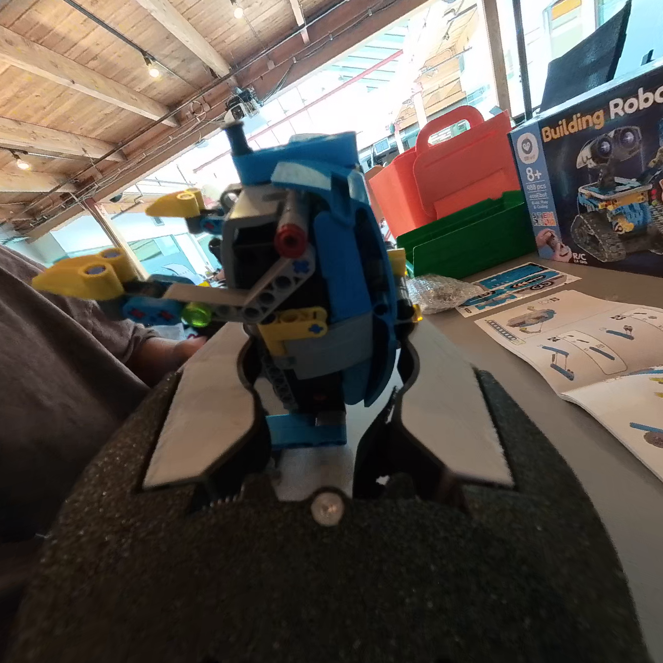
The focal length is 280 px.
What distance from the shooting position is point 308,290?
0.094m

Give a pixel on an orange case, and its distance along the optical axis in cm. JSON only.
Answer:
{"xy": [455, 172], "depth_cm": 68.7}

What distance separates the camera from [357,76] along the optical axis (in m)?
4.837

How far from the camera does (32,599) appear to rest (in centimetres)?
4.4

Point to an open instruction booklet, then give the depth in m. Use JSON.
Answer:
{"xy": [574, 344], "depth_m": 0.281}

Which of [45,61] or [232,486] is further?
[45,61]

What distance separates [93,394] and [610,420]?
516mm

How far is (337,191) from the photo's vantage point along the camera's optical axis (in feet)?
0.271

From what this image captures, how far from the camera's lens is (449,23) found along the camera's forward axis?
4530mm

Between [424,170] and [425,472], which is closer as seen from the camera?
[425,472]

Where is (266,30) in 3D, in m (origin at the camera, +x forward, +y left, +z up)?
(3.719, 0.875, 4.018)

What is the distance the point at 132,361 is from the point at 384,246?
49.0 centimetres

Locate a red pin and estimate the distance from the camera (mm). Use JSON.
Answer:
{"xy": [288, 242], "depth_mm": 74}

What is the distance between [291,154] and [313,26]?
564.8 centimetres

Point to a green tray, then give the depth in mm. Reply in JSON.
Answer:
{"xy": [466, 240], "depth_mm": 547}

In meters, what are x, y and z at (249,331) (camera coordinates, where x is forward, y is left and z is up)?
(0.108, 0.032, 0.000)

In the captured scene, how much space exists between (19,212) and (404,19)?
6.701 m

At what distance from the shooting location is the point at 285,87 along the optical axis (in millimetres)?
4157

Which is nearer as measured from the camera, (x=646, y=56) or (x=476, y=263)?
(x=476, y=263)

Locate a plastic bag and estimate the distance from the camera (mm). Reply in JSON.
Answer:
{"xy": [438, 292], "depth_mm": 477}

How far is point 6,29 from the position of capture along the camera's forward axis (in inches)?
98.60

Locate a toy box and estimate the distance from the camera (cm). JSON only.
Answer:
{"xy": [588, 186], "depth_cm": 36.7}

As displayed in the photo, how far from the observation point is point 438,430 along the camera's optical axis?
7.0 cm
